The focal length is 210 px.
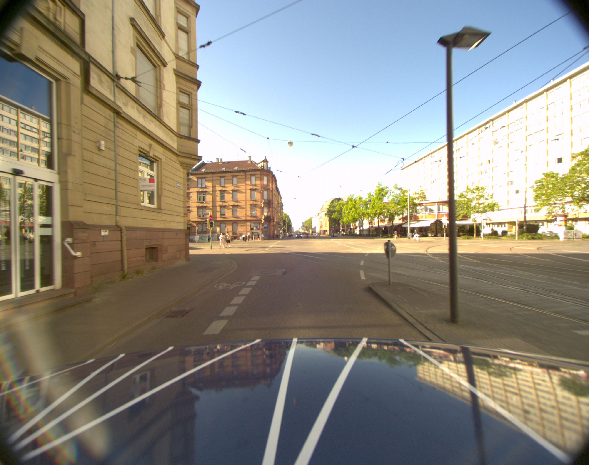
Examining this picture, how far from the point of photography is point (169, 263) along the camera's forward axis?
370 inches

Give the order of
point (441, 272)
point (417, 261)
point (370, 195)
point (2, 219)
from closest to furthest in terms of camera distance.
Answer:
point (2, 219) → point (441, 272) → point (417, 261) → point (370, 195)

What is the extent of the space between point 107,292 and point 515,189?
88.1 meters

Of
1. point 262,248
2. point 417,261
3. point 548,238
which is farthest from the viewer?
point 548,238

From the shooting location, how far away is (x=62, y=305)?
4.12 m

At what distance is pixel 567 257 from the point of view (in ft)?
47.2

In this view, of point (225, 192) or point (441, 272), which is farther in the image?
point (225, 192)

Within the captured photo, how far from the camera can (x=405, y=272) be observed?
10.2m

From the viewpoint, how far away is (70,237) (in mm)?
4300

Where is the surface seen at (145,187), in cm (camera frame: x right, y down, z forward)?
(-573, -181, 789)

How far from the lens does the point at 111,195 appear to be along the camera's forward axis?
20.9 feet

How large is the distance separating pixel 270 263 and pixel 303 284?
3.32 m

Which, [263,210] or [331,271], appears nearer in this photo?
[331,271]

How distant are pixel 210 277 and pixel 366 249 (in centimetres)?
2257

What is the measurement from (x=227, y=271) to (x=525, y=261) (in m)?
17.6

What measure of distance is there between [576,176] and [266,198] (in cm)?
5419

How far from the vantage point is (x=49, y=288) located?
16.0ft

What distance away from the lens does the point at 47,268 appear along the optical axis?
4287 mm

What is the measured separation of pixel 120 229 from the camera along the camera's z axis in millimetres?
6859

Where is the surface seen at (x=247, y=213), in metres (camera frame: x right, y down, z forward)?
(-11.41, -5.18, 49.12)

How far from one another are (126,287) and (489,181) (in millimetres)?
92143

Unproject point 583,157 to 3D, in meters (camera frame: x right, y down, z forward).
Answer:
(46.89, -12.55, 33.72)

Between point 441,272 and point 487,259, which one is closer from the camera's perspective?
point 441,272
